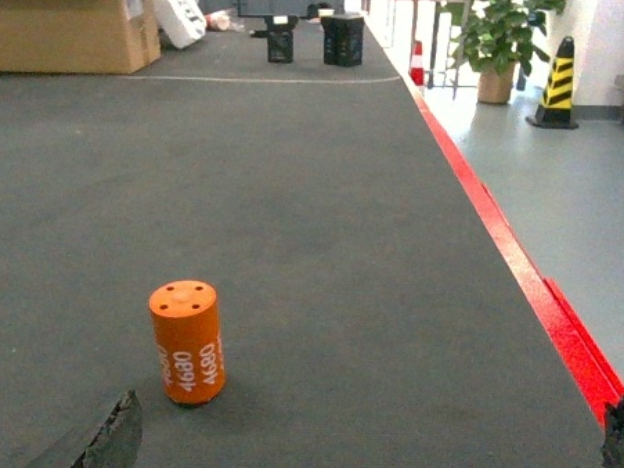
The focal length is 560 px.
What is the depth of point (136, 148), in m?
0.924
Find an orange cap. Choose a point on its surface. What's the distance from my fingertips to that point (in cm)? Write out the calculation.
Where the fingertips would meet: at (365, 378), depth ≈ 10.1 cm
Orange cap: at (187, 342), depth ≈ 36.1 cm
Forward = object depth - fingertip depth = 36.1 - 10.1 = 26.0 cm
Right of the fingertips ≈ -9.3 cm
Down from the fingertips ≈ 3.6 cm
Straight-line distance = √(forward² + right² + down²) = √(26.0² + (-9.3)² + 3.6²) = 27.8 cm
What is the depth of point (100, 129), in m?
1.020
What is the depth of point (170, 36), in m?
1.853
